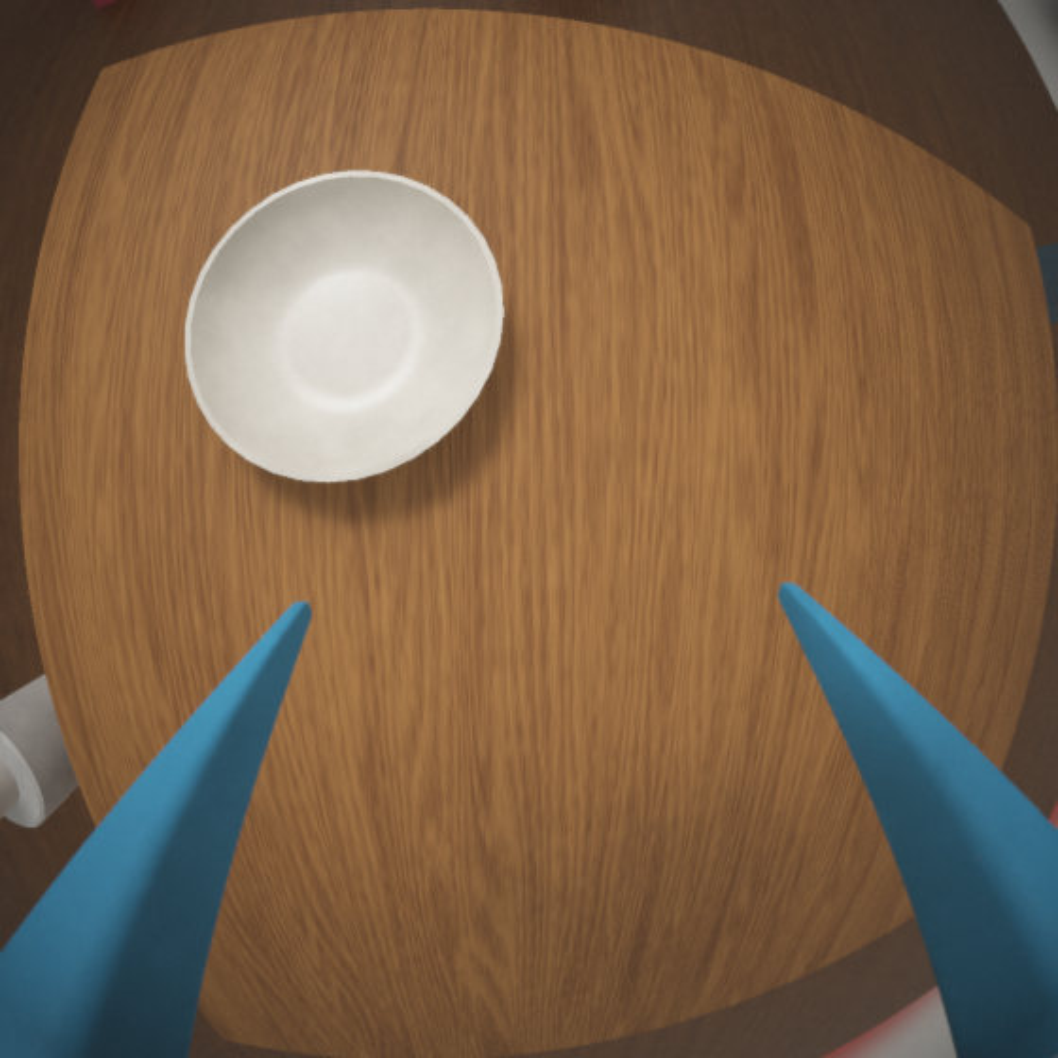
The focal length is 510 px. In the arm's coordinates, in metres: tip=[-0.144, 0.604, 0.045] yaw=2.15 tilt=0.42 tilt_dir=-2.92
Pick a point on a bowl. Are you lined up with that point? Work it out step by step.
Bowl: at (342, 325)
Where the gripper would land: (489, 527)
Gap right in the picture ≈ -0.068 m
Gap up in the picture ≈ 0.101 m
Picture right, in the arm's axes = (cos(yaw), sin(yaw)) = (cos(2.15), sin(2.15)) = (-0.547, 0.837)
Picture up, in the arm's axes = (-sin(yaw), cos(yaw)) = (-0.837, -0.547)
Move = gap right × picture right + gap up × picture up = -0.068 × (-0.547, 0.837) + 0.101 × (-0.837, -0.547) = (-0.047, -0.112) m
Target = tip + move = (-0.144, 0.604) + (-0.047, -0.112) = (-0.191, 0.492) m
Distance to move = √((-0.047)² + (-0.112)²) = 0.121 m
Lined up (within 0.02 m)? 0.121 ≥ 0.02, so no
